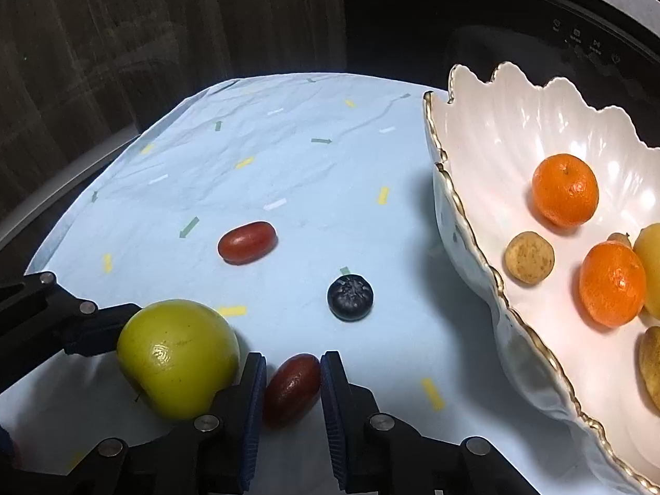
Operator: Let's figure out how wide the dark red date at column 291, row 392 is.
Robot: 0.7 in
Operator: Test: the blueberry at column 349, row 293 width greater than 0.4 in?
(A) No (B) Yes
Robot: B
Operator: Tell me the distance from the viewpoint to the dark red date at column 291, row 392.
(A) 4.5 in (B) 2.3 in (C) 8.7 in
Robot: A
